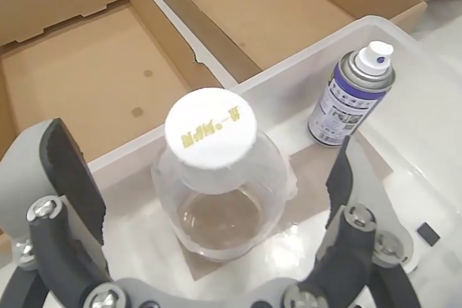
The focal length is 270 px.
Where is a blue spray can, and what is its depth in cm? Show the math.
Position in the image: (354, 92)
Edge pixels: (332, 74), (372, 109)
Apparent span = √((372 − 332)² + (109 − 74)²) = 53 px
Physical span ≈ 4.1 cm
Distance = focal length × physical span ÷ apparent span = 270 × 4.1 ÷ 53 = 20.9 cm
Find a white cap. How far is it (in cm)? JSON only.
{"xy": [210, 135], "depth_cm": 8.1}
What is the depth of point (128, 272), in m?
0.227
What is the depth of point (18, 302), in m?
0.073
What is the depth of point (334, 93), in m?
0.218
